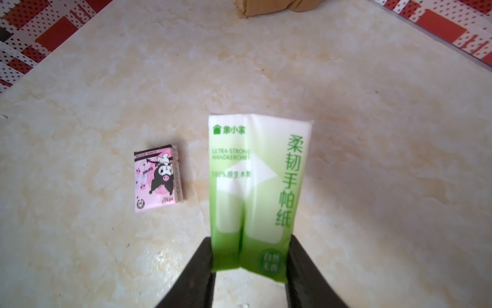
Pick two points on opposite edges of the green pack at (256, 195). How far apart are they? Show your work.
Physical span ≈ 4.6 cm
Edge pixels: (209, 188), (298, 202)
Span in pixels = √((298 − 209)² + (202 − 188)²) = 90 px
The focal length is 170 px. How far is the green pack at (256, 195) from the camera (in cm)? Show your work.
Distance from the camera = focal length × physical span / span in pixels = 170 × 4.6 / 90 = 8.7 cm
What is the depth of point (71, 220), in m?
0.237
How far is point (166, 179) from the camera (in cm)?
21.9
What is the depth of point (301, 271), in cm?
7.1
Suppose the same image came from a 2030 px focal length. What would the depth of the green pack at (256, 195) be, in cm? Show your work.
Distance from the camera = focal length × physical span / span in pixels = 2030 × 4.6 / 90 = 103.8 cm
